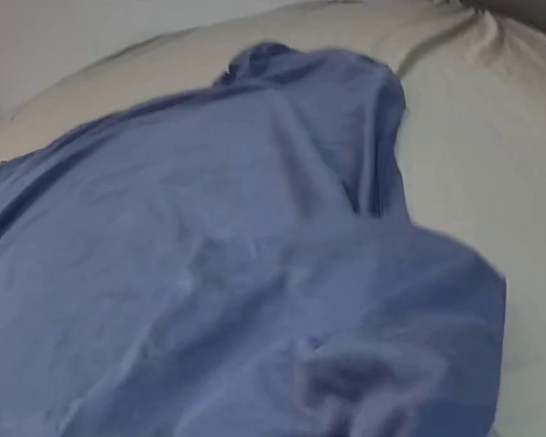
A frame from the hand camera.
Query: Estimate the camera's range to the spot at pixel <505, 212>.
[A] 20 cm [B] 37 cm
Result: [A] 20 cm
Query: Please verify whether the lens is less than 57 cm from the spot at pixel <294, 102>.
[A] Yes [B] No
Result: [A] Yes
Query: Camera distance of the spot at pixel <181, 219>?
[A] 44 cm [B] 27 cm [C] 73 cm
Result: [B] 27 cm
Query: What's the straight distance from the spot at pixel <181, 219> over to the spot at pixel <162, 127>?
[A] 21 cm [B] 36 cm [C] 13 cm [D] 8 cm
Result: [A] 21 cm
